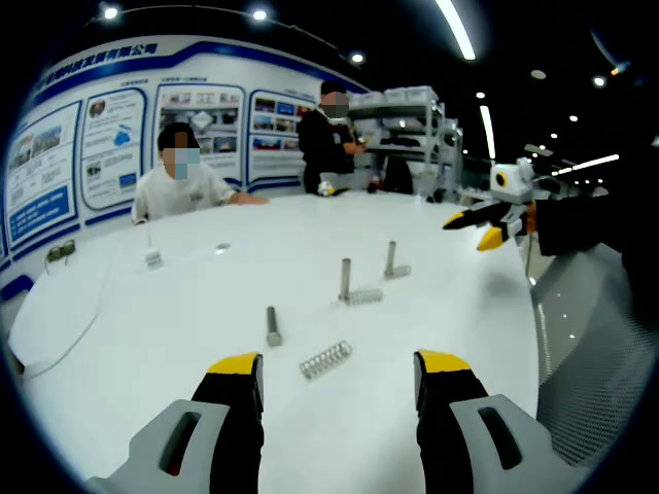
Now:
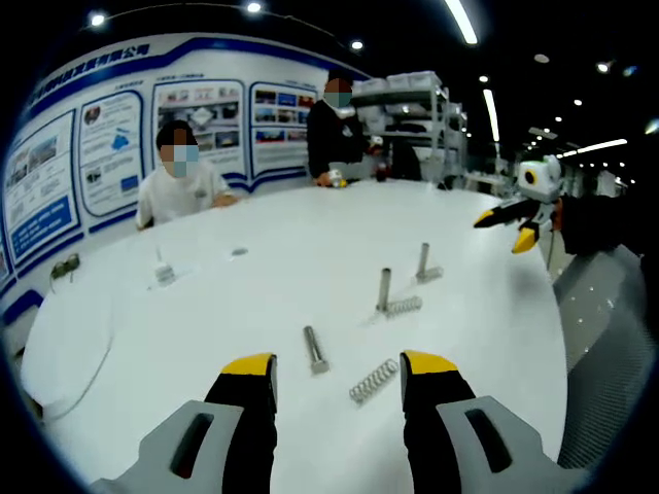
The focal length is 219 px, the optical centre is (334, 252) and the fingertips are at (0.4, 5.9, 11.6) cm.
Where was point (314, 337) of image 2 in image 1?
[275, 316]
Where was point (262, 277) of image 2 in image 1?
[241, 268]
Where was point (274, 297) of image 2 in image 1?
[249, 285]
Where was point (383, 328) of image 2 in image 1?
[343, 315]
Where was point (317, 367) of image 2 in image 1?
[272, 340]
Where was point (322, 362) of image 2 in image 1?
[278, 336]
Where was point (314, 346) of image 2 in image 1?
[273, 323]
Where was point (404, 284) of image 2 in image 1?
[370, 279]
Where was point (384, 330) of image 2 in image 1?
[343, 317]
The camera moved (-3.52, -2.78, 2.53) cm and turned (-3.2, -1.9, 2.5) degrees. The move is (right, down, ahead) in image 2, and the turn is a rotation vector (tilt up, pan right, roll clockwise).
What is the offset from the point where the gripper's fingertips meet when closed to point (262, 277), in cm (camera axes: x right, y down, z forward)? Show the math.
In image 1: (241, 268)
Lens distortion: small
With the camera's turn undone = (241, 268) rotated by (3.2, 1.9, -2.5) degrees = (250, 259)
Disparity in y = 259 - 277 = -18 px
Pixels from centre = 259 - 252 = 7 px
Depth = (focal length * move down - pixels from centre * move ahead) / disparity = (219 * (-2.78) - 7 * 2.53) / (-18) = (-608.82 - 17.71) / (-18) = -626.53 / (-18) = 34.8 cm
Right of the camera: about -12.0 cm
Down from the camera: about 4.1 cm
Offset = (right, down, depth) - fingertips = (-12.0, 4.1, 34.8) - (0.4, 5.9, 11.6) = (-12.4, -1.8, 23.2) cm
Between the fingers? no
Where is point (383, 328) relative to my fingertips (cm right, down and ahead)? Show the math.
In image 1: (343, 315)
Lens distortion: too large to triangulate
Depth: about 23.9 cm
Right of the camera: about 5.7 cm
Down from the camera: about 8.9 cm
Offset = (right, down, depth) - fingertips = (5.7, 8.9, 23.9) - (0.4, 5.9, 11.6) = (5.3, 3.0, 12.3) cm
Between the fingers? no
